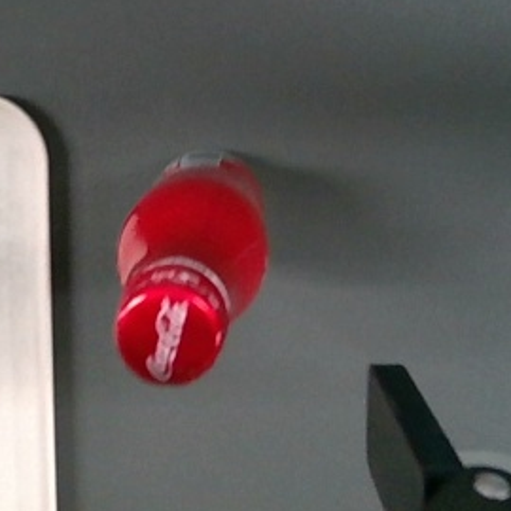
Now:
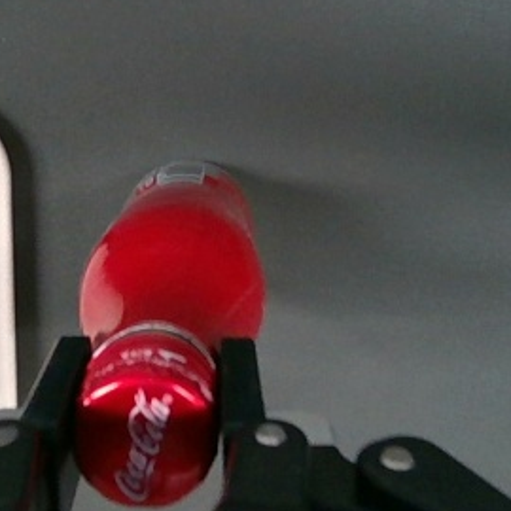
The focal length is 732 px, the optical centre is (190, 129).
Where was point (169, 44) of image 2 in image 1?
[184, 48]
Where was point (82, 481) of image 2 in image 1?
[108, 428]
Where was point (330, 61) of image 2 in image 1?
[323, 63]
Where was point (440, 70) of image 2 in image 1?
[419, 71]
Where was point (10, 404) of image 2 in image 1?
[45, 358]
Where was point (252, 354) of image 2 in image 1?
on the gripper
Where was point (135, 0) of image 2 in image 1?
[154, 11]
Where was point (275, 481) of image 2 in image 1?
on the gripper
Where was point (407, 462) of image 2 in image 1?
on the gripper
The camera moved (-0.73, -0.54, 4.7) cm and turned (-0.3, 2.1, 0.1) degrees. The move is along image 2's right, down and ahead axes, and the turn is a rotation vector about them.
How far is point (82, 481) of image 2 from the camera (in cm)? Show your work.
In image 1: (108, 428)
Lens distortion: small
Without the rotation = (108, 428) rotated by (0.3, -2.1, -0.1) degrees = (81, 425)
Shift in y = 425 - 481 = -56 px
Pixels from centre = 425 - 129 = 296 px
Depth = (focal length × move down - pixels from centre × move ahead) / shift = (732 × (-0.54) - 296 × 4.7) / (-56) = (-395.28 - 1391.2) / (-56) = -1786.48 / (-56) = 31.9 cm
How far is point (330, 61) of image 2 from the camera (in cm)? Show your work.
In image 1: (323, 63)
Lens distortion: small
Without the rotation = (323, 63) rotated by (0.3, -2.1, -0.1) degrees = (295, 59)
Shift in x = 295 - 330 = -35 px
Pixels from centre = 295 - 190 = 105 px
Depth = (focal length × move right - pixels from centre × move ahead) / shift = (732 × (-0.73) - 105 × 4.7) / (-35) = (-534.36 - 493.5) / (-35) = -1027.86 / (-35) = 29.4 cm
